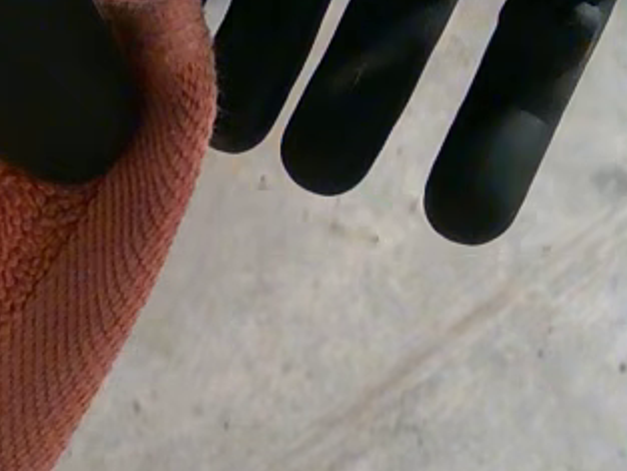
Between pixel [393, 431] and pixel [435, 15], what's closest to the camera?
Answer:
Pixel [435, 15], it seems.
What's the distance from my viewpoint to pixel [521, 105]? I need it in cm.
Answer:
Pixel [521, 105] sits about 12.4 cm away.
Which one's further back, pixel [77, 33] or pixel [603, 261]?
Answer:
It would be pixel [603, 261].
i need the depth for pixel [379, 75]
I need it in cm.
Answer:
That's 13.2 cm.
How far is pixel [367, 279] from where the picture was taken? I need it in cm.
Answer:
It's 83.0 cm away.
